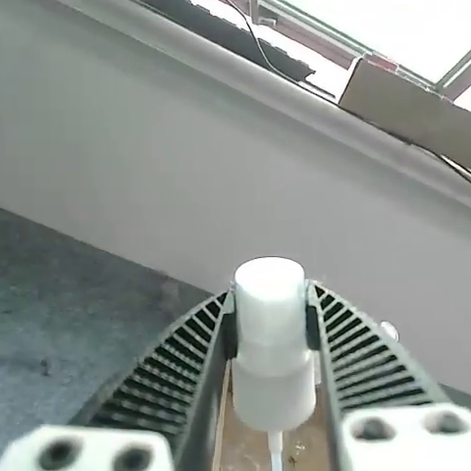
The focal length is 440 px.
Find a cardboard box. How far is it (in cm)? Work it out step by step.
Position in the image: (384, 98)
Edges: (418, 143), (441, 97)
Apparent size = √((441 - 418)² + (143 - 97)²) = 51 px
True size ≈ 4.6 cm
Distance from the camera = focal length · true size / apparent size = 440 · 4.6 / 51 = 39.7 cm
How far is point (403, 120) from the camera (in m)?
0.42
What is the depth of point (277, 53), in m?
0.41
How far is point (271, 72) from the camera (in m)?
0.41
